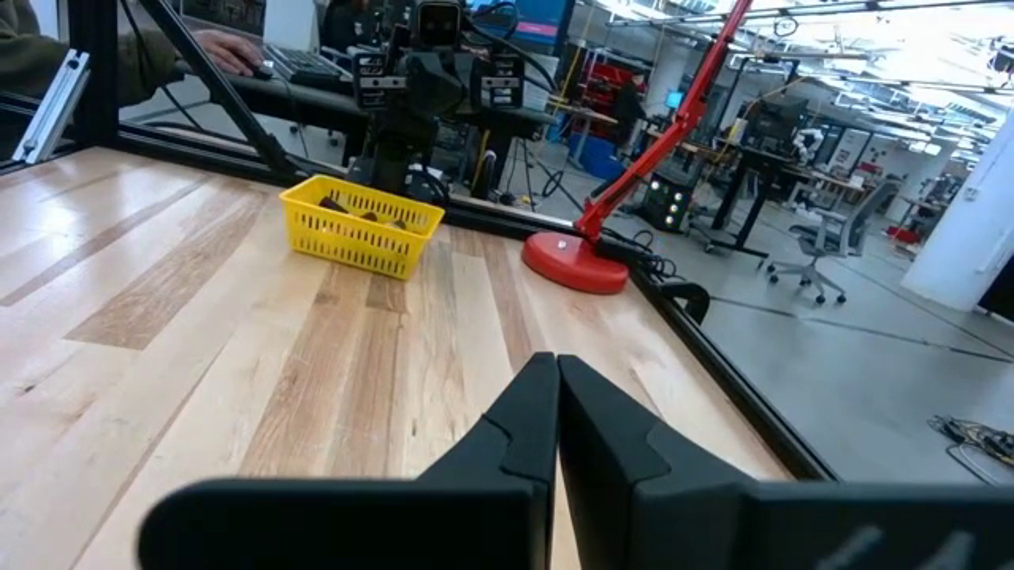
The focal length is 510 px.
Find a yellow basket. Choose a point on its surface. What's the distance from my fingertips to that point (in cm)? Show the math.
Where the fingertips would meet: at (557, 375), depth ~ 10.9 cm
Yellow basket: at (336, 236), depth ~ 52.0 cm
Forward = object depth - fingertip depth = 52.0 - 10.9 = 41.1 cm
Right of the fingertips ~ -18.5 cm
Down from the fingertips ~ -7.0 cm
Total distance = sqrt(forward**2 + right**2 + down**2) = sqrt(41.1**2 + (-18.5)**2 + (-7.0)**2) = 45.6 cm
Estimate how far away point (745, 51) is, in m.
4.60
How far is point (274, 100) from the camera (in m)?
1.04
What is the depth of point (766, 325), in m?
3.36
